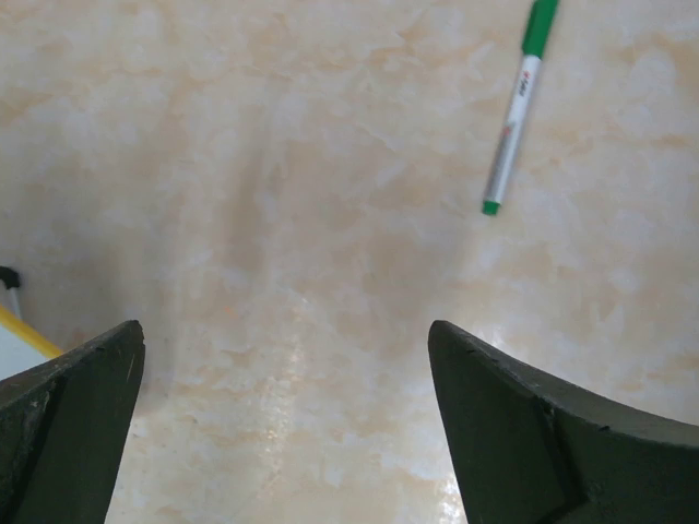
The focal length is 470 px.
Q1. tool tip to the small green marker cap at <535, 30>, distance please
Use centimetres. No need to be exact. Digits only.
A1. 26

